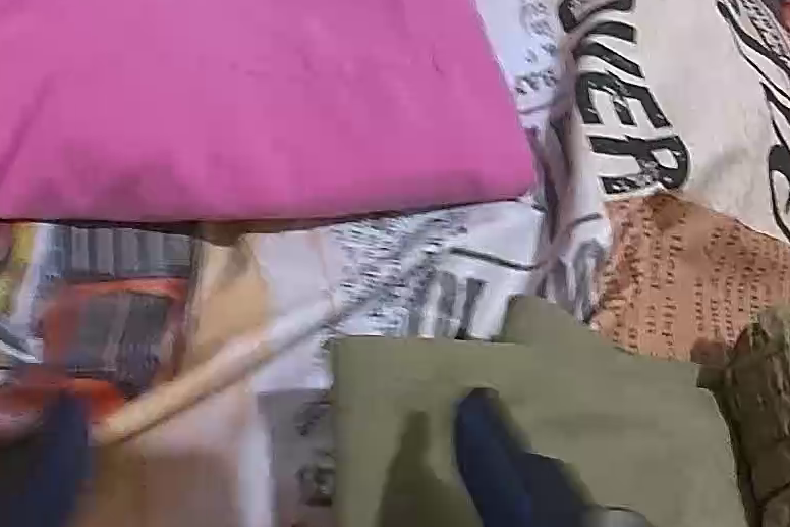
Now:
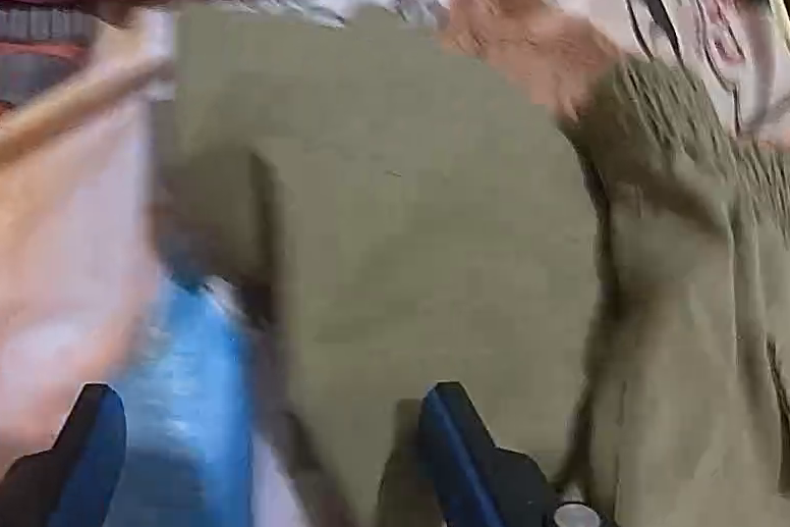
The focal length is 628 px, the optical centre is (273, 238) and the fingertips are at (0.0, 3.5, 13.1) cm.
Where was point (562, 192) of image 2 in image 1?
[719, 504]
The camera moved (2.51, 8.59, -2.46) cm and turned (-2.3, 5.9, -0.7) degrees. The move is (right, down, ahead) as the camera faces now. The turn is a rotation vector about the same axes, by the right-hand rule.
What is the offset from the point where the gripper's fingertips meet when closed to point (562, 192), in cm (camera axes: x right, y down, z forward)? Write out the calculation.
In image 1: (719, 504)
Lens distortion: too large to triangulate
Depth by eye ≈ 17.0 cm
Right of the camera ≈ 8.5 cm
Down from the camera ≈ -1.4 cm
Offset = (right, down, depth) - fingertips = (8.5, -1.4, 17.0) - (0.0, 3.5, 13.1) = (8.5, -4.9, 3.9) cm
Would the fingertips close on that exact spot? no
